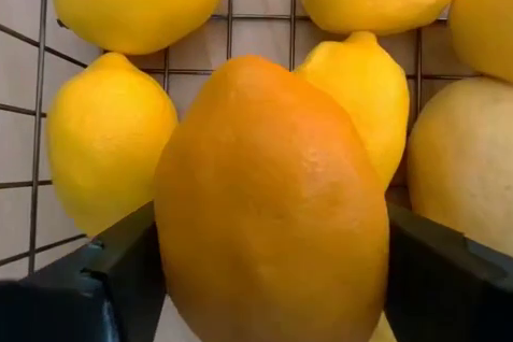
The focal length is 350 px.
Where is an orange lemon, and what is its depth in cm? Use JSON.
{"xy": [270, 208], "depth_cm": 7.1}
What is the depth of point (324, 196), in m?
0.071
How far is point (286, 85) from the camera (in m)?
0.076
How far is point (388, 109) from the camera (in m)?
0.110
